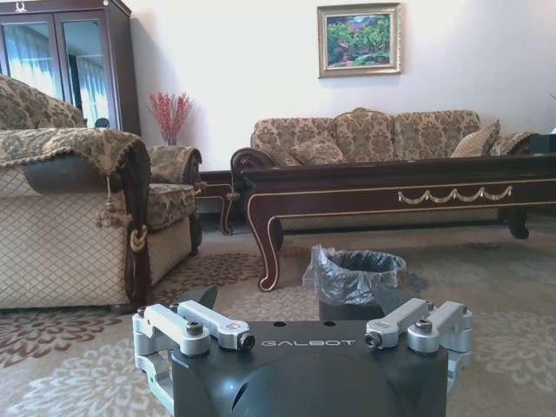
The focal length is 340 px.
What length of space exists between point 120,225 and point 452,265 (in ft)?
4.846

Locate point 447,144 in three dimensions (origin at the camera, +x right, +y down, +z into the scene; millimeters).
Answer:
(1494, -614, 3048)

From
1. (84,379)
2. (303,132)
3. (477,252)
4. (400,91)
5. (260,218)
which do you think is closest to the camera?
(84,379)

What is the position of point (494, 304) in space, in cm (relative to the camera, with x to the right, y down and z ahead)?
(75.2, 31.9, 119.5)

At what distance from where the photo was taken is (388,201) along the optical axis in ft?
4.563

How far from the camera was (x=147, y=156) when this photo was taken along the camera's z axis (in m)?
1.290

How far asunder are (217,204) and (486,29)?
3083 mm

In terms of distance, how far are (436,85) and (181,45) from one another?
2.531 m

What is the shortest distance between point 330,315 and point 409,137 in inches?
104.09

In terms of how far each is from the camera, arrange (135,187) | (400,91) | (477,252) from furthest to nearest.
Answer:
(400,91) → (477,252) → (135,187)

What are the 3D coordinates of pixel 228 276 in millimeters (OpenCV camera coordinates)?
(-254, 309, 1677)

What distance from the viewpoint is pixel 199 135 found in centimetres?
344.5

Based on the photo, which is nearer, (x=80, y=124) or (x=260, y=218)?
(x=260, y=218)

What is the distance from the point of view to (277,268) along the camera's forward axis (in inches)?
56.75

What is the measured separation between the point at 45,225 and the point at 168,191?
488 millimetres

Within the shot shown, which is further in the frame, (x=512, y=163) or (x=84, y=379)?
(x=512, y=163)

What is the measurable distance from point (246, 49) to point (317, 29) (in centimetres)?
71.3

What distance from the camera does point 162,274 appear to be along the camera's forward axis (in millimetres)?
1562

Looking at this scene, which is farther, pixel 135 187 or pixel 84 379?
pixel 135 187

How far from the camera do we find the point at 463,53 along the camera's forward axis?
3299mm

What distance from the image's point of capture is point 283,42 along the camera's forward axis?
130.54 inches

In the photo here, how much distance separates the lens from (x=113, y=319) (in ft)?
4.043

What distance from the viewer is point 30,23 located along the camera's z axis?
2924 millimetres
